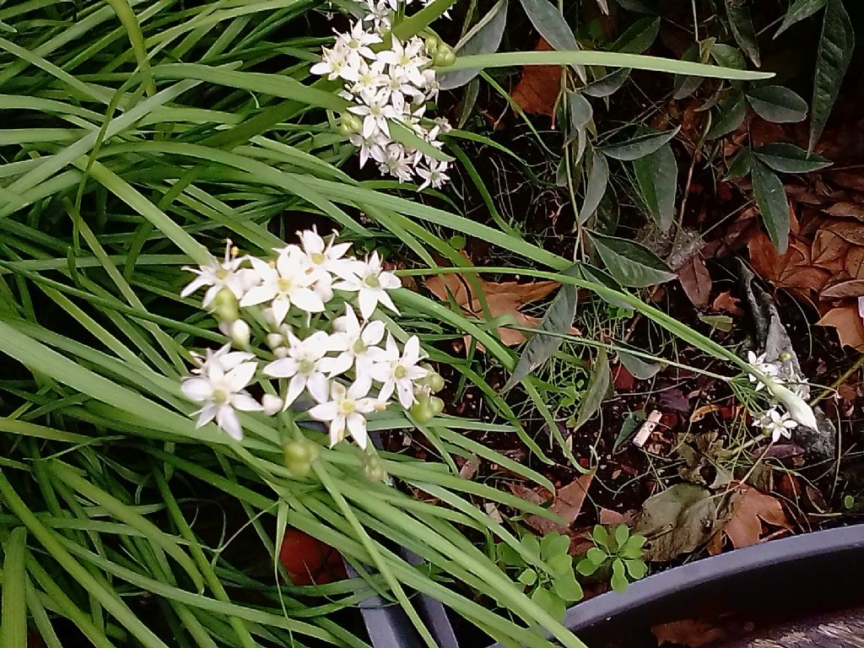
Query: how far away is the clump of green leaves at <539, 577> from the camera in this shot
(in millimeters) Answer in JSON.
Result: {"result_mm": 258}
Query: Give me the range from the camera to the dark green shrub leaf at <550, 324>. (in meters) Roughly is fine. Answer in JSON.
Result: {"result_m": 0.25}
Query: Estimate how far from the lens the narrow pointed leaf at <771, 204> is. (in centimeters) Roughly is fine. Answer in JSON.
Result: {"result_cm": 28}
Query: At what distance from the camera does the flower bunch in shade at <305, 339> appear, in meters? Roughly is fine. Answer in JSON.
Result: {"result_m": 0.19}
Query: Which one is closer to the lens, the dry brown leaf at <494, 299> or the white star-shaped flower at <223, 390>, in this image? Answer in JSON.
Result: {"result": "white star-shaped flower"}
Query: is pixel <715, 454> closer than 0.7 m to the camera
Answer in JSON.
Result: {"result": true}
